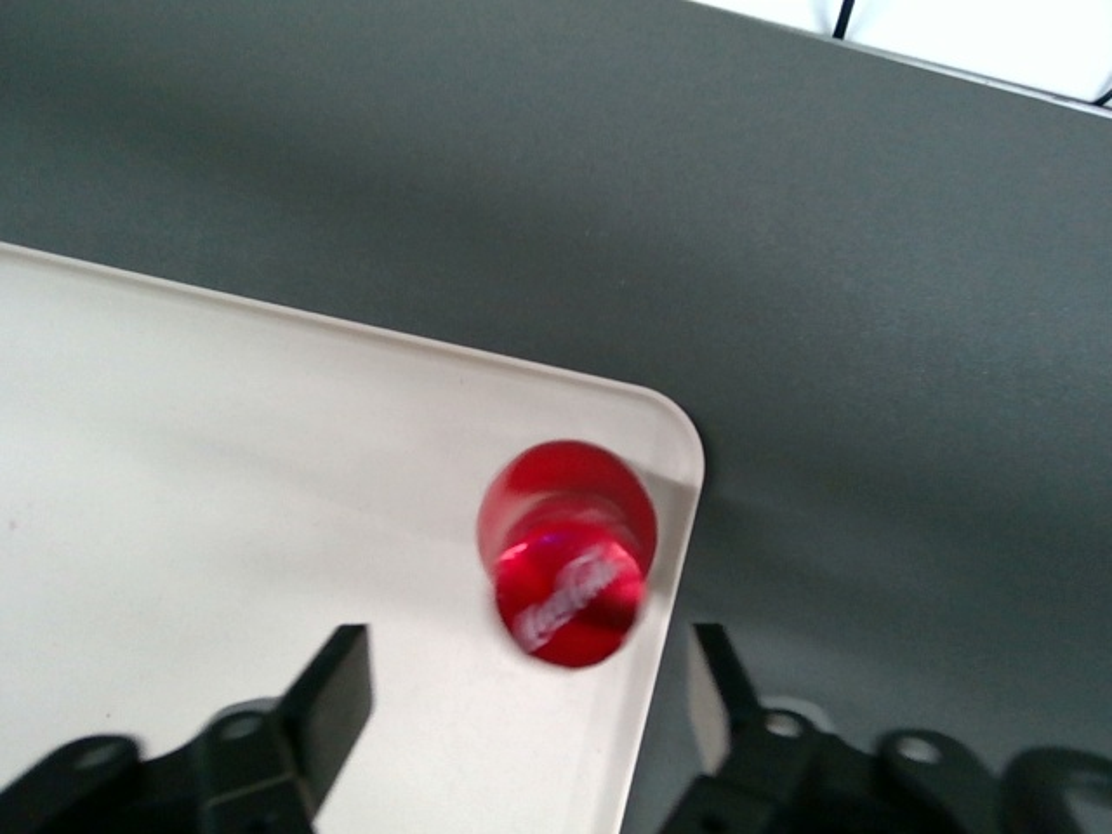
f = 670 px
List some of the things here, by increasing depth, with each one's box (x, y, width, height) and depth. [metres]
- red bottle: [478, 440, 179, 227], 0.175 m
- white tray: [0, 245, 702, 589], 0.313 m

